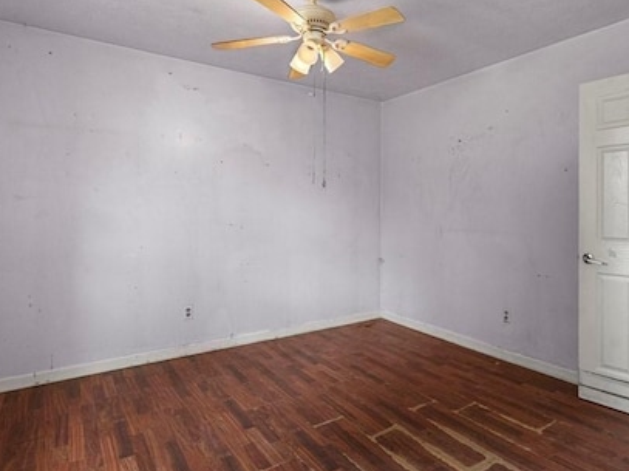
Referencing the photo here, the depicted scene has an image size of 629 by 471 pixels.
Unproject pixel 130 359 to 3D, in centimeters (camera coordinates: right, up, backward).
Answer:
(-151, -104, -393)

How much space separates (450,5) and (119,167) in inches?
117

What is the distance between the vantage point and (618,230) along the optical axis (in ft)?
8.11

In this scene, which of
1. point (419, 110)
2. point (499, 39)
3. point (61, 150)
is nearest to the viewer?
point (499, 39)

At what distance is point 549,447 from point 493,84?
9.82ft

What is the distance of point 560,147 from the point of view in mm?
3041

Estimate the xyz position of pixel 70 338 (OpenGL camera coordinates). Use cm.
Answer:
(-188, -81, -372)

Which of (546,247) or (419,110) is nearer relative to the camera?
(546,247)

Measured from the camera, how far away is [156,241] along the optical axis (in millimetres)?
3994

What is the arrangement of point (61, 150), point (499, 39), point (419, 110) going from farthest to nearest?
point (419, 110)
point (61, 150)
point (499, 39)

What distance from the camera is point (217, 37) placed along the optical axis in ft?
11.1

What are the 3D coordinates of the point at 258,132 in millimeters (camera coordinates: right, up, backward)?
(-528, 1071, -4357)

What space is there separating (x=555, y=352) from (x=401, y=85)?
120 inches

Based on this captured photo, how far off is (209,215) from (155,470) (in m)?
2.33

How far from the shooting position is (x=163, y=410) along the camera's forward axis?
3040 mm

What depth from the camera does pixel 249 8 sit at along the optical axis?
9.26 ft

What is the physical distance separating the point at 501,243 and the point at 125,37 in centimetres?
361

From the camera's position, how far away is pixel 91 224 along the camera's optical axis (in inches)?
148

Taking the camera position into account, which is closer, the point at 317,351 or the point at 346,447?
the point at 346,447

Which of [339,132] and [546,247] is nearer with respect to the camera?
[546,247]

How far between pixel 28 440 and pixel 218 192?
2280 mm

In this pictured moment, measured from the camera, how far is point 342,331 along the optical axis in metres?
4.65

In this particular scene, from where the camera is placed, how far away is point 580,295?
108 inches
